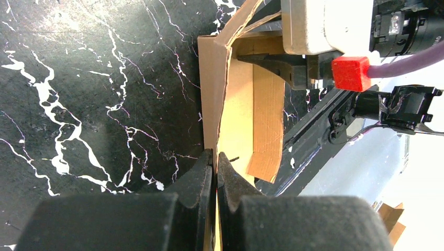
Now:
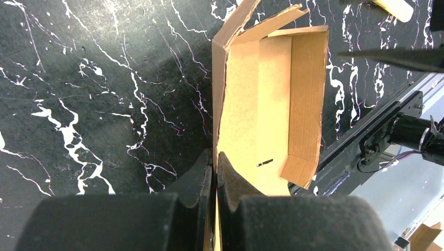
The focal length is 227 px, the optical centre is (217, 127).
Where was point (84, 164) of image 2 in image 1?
[61, 124]
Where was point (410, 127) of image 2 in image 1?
[371, 100]
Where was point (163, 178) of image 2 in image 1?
[145, 143]
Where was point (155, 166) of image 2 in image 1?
[136, 130]
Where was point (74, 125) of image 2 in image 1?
[49, 81]
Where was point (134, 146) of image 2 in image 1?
[114, 108]
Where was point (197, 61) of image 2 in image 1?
[173, 24]
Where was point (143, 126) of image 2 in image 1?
[122, 86]
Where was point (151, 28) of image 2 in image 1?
out of view
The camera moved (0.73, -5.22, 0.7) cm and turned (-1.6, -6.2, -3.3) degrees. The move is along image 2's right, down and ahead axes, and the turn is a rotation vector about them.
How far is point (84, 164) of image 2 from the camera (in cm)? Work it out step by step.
Match in image 1: (61, 124)
Lens distortion: small
Corrected for the turn = (61, 124) rotated by (1.6, 6.2, 3.3) degrees = (95, 110)
Parallax in y = 110 − 164 = -54 px
Pixels from centre = 110 − 127 = -17 px
Depth = (focal length × move down − pixels from centre × move ahead) / parallax = (227 × (-5.22) − (-17) × 0.7) / (-54) = (-1184.94 − (-11.9)) / (-54) = -1173.04 / (-54) = 21.7 cm
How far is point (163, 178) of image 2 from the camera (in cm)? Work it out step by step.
Match in image 1: (145, 143)
Lens distortion: small
Corrected for the turn = (145, 143) rotated by (1.6, 6.2, 3.3) degrees = (171, 133)
Parallax in y = 133 − 178 = -45 px
Pixels from centre = 133 − 127 = 6 px
Depth = (focal length × move down − pixels from centre × move ahead) / parallax = (227 × (-5.22) − 6 × 0.7) / (-45) = (-1184.94 − 4.2) / (-45) = -1189.14 / (-45) = 26.4 cm
